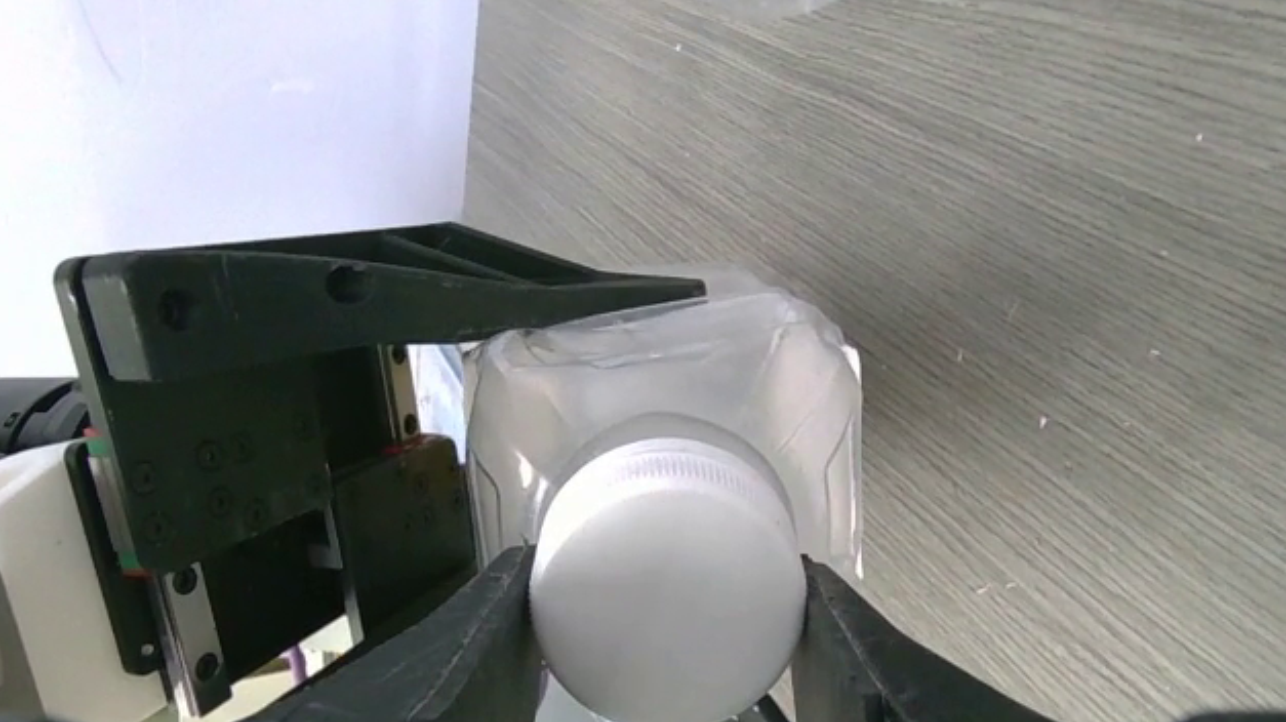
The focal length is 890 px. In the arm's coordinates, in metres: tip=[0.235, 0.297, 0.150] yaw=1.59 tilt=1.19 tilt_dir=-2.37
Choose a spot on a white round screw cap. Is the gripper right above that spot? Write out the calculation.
White round screw cap: pixel (665, 573)
Spot straight below the gripper: (1152, 502)
Gap right in the image ≈ 0.017 m, ignoring height (the point only appears left of the landing spot because of the viewpoint)
Gap up in the image ≈ 0.005 m, ignoring height (the point only appears below the landing spot because of the viewpoint)
Image right, in the arm's axes = (cos(yaw), sin(yaw)) = (cos(1.59), sin(1.59)) = (-0.019, 1.000)
Image up, in the arm's axes = (-sin(yaw), cos(yaw)) = (-1.000, -0.019)
Move = gap right × image right + gap up × image up = 0.017 × (-0.019, 1.000) + 0.005 × (-1.000, -0.019) = (-0.005, 0.017) m
Target = tip + move = (0.235, 0.297) + (-0.005, 0.017) = (0.230, 0.314) m
Length of the move = √((-0.005)² + 0.017²) = 0.018 m
Lined up (within 0.02 m)? 0.018 < 0.02, so yes
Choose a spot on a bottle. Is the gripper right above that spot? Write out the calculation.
Bottle: pixel (665, 417)
Spot straight below the gripper: (1152, 502)
Gap right in the image ≈ -0.013 m
Gap up in the image ≈ 0.025 m
Image right, in the arm's axes = (cos(yaw), sin(yaw)) = (cos(1.59), sin(1.59)) = (-0.019, 1.000)
Image up, in the arm's axes = (-sin(yaw), cos(yaw)) = (-1.000, -0.019)
Move = gap right × image right + gap up × image up = -0.013 × (-0.019, 1.000) + 0.025 × (-1.000, -0.019) = (-0.025, -0.013) m
Target = tip + move = (0.235, 0.297) + (-0.025, -0.013) = (0.210, 0.284) m
Length of the move = √((-0.025)² + (-0.013)²) = 0.028 m
Lined up (within 0.02 m)? 0.028 ≥ 0.02, so no
